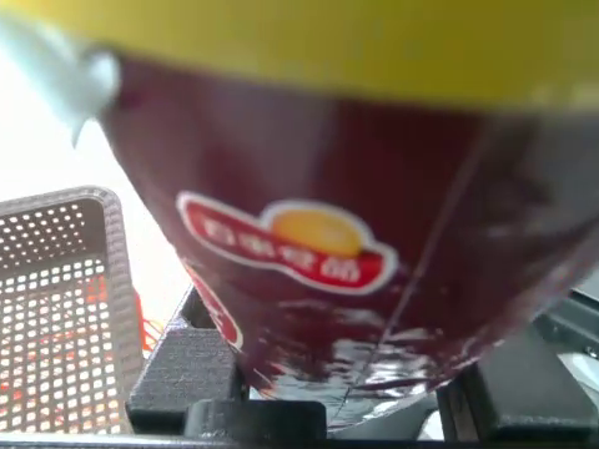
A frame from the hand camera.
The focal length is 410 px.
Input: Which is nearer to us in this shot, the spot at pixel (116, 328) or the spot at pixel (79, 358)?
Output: The spot at pixel (116, 328) sits closer.
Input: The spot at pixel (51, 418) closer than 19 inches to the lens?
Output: yes
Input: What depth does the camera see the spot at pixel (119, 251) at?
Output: Its depth is about 14.1 inches.
